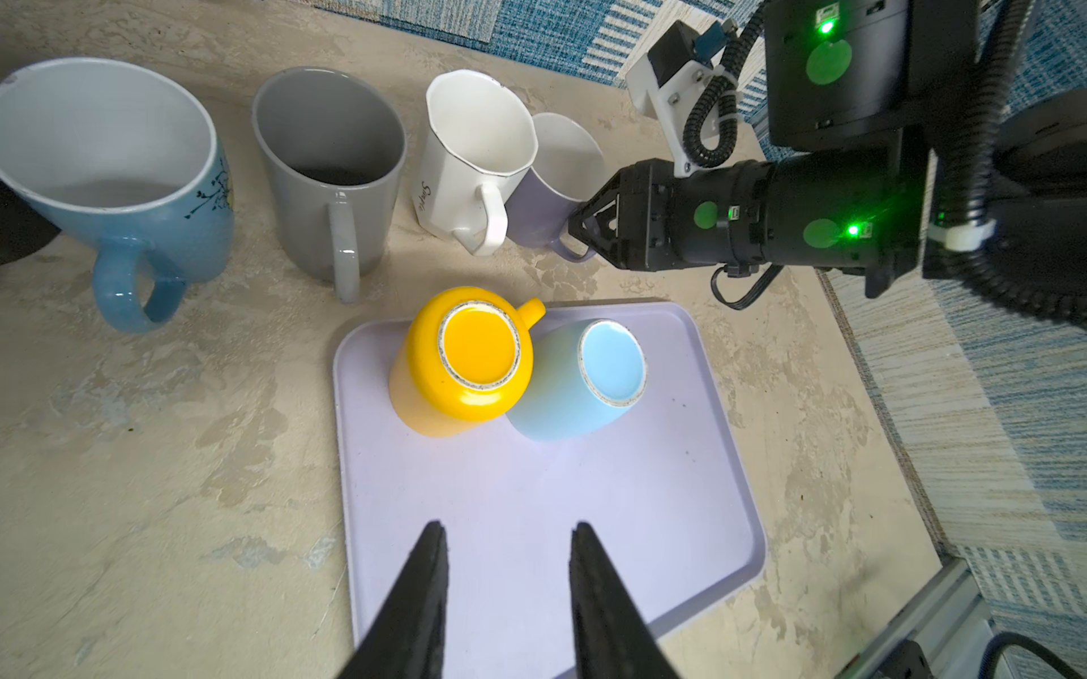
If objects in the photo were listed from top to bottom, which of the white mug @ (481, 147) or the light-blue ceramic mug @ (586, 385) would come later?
The light-blue ceramic mug

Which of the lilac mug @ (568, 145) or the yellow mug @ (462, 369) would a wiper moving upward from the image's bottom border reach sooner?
The yellow mug

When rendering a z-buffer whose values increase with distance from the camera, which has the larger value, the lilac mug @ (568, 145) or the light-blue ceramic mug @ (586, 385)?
The lilac mug

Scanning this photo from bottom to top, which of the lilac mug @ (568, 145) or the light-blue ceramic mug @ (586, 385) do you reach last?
The lilac mug

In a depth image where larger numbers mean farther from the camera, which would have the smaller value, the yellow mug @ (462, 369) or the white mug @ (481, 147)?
The yellow mug

